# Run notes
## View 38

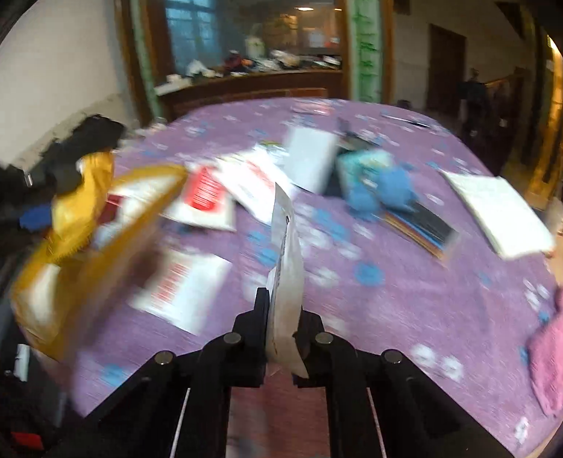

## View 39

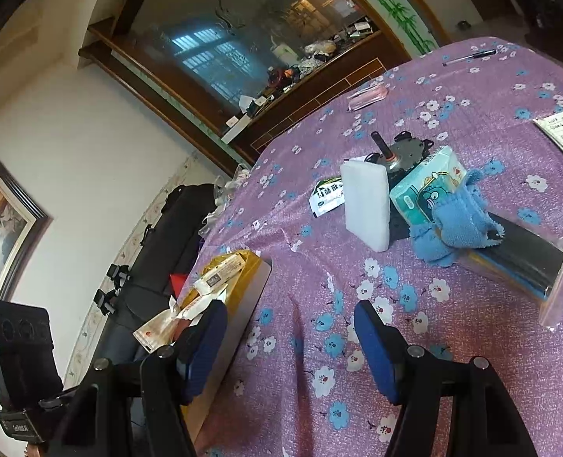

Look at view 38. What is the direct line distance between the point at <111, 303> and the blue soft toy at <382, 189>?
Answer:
It comes to 291 millimetres.
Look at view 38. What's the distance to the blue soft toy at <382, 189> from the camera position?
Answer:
It's about 202 millimetres away.
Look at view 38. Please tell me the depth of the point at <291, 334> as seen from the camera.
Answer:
Depth: 80 millimetres.
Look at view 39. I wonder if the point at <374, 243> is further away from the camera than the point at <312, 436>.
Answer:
yes
